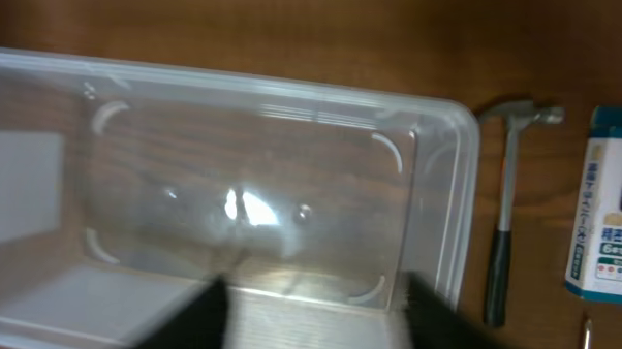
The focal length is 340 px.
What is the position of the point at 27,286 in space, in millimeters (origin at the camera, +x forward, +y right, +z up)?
(325, -275, -109)

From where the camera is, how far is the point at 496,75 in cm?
26.2

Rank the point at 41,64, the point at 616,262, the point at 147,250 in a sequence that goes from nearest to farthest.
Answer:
the point at 41,64, the point at 616,262, the point at 147,250

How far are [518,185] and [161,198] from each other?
30.4 centimetres

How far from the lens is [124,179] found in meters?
0.304

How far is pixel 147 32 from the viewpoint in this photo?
29.0 cm

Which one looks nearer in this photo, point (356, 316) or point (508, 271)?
point (508, 271)

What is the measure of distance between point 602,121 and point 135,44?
1.270ft

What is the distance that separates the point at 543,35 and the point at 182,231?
0.340 meters

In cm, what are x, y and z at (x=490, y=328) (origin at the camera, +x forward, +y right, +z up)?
(27.8, 15.1, -13.0)

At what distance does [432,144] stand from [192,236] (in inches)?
8.78

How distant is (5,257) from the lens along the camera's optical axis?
0.325 m

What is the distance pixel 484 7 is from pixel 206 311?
29.1 centimetres

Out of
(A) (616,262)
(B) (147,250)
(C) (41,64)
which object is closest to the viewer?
(C) (41,64)

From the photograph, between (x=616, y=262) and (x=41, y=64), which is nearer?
(x=41, y=64)

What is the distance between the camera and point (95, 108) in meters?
0.302

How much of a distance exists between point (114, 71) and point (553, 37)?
12.42 inches

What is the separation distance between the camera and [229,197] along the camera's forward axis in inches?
11.61

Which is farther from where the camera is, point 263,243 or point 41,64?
point 263,243

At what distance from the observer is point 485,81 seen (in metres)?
0.263

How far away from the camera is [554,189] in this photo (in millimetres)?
265

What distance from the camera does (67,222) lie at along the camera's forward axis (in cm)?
31.5

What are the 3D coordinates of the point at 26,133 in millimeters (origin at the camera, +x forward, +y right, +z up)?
(311, -264, 38)
